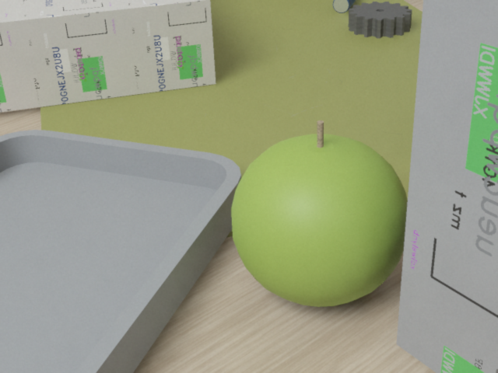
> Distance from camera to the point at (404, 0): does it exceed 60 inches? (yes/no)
No
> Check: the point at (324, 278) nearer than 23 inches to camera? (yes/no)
Yes
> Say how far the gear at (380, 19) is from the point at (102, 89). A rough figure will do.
9 inches
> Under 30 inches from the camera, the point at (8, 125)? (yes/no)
Yes
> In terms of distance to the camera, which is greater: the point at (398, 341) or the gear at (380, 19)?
The gear at (380, 19)
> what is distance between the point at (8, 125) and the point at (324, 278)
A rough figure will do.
11 inches
